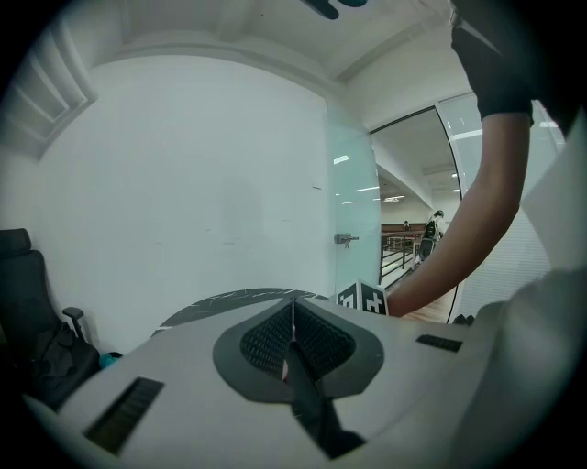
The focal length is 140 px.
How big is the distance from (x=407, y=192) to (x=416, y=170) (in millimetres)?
790

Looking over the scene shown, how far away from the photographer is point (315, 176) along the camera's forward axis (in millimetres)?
1046

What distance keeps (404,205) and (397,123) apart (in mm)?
3943

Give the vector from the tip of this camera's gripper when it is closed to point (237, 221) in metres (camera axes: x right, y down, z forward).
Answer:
(-0.336, -0.119, 0.665)

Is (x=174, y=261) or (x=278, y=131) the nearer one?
(x=174, y=261)

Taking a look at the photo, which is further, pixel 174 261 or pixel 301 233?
pixel 301 233

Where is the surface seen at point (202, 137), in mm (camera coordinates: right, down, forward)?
(-538, -561, 638)

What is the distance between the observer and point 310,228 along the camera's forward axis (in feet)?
3.37

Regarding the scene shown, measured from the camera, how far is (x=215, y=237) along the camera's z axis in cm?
71.7

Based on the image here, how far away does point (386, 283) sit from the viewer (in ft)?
7.68

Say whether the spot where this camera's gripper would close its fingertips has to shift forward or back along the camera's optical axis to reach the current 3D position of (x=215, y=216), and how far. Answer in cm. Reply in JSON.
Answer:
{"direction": "forward", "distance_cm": 60.3}

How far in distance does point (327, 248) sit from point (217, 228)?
2.688 feet

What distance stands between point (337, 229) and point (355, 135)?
44.37 inches

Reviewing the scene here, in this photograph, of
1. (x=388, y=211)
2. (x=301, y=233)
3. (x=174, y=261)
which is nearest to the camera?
(x=174, y=261)

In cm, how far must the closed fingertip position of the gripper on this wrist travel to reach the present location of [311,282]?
98.7

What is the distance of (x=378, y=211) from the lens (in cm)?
150.2

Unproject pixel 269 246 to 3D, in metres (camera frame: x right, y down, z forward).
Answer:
(-0.154, 0.093, 0.872)

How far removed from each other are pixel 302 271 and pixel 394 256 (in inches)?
139.98

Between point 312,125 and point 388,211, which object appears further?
point 388,211

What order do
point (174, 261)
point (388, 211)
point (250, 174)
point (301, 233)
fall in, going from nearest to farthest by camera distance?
point (174, 261) < point (250, 174) < point (301, 233) < point (388, 211)

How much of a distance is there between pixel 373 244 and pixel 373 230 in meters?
0.16

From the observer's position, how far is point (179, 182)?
1.981 feet

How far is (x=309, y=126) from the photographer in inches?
39.82

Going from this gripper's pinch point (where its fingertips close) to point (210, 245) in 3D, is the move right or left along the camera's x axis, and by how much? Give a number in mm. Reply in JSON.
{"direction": "left", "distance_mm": 468}

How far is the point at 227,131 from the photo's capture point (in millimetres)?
711

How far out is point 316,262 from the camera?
3.458 ft

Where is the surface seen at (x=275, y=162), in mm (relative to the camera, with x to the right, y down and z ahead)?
(-120, -477, 881)
